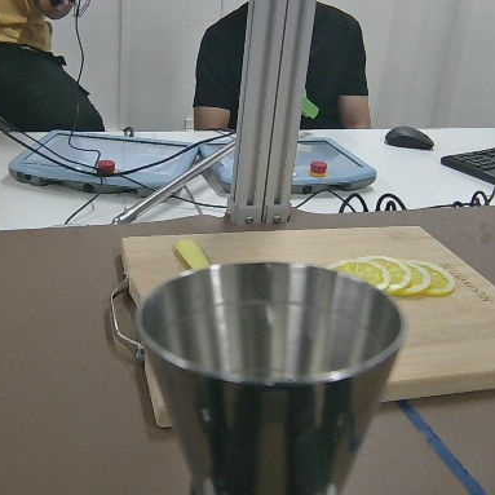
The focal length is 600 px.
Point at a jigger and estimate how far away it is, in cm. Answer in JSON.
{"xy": [272, 356], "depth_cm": 13.4}
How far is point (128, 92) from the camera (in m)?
2.531
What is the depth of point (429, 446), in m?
0.382
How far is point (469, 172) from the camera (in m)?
1.218
